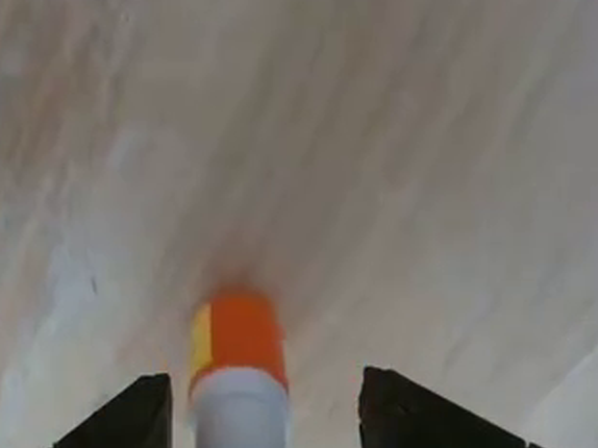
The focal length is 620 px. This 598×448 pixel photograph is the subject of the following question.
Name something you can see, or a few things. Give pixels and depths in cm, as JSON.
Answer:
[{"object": "small bottle", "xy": [237, 397], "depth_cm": 10.5}]

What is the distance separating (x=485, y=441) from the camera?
3.07 inches

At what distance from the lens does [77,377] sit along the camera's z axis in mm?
137

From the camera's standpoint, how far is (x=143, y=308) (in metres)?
0.130

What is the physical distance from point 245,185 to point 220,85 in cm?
2.0

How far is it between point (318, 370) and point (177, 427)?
0.037 meters

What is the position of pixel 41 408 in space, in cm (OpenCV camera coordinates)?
(-6.2, 4.5, 14.0)

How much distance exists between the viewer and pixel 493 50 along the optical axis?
0.114 meters

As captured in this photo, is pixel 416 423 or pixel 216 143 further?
pixel 216 143

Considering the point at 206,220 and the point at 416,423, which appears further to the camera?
the point at 206,220

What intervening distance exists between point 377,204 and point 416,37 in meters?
0.031

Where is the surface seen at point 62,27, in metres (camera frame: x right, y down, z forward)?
(-0.040, -0.033, 0.102)

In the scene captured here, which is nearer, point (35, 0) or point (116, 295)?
point (35, 0)

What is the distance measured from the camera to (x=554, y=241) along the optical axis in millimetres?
134

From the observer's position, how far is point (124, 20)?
0.103 meters

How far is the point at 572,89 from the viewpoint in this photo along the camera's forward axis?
11.9 centimetres

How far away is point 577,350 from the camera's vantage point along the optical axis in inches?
5.87
